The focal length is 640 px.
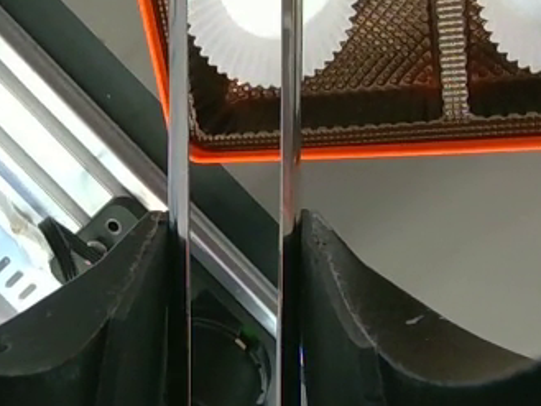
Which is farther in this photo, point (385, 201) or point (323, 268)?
point (385, 201)

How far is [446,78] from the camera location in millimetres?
225

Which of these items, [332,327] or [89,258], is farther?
[89,258]

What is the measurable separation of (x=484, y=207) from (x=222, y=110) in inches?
4.99

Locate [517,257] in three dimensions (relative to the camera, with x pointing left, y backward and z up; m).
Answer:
(-0.112, -0.304, -0.024)

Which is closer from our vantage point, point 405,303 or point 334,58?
point 405,303

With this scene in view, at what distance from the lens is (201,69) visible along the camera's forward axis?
0.254m

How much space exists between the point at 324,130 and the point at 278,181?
74 millimetres

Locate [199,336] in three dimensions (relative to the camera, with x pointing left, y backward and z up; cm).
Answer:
(3.6, -33.3, -6.7)

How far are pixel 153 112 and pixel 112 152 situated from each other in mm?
30

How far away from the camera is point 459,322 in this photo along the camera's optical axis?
32.7 cm

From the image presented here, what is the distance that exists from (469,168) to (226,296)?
0.466ft

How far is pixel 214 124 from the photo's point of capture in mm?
258

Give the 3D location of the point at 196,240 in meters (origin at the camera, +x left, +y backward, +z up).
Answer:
(0.039, -0.338, -0.019)

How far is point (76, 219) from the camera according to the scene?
13.68 inches

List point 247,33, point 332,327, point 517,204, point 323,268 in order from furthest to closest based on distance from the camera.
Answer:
point 517,204 → point 247,33 → point 323,268 → point 332,327

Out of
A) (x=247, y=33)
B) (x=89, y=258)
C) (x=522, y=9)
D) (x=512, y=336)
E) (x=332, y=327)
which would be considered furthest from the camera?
(x=89, y=258)

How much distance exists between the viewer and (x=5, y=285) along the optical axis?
37.9 cm

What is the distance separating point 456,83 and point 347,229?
111 millimetres

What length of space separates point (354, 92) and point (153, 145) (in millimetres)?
118

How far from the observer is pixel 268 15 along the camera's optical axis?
0.805ft

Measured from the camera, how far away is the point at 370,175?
301mm

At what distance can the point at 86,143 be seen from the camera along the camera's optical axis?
0.328 m
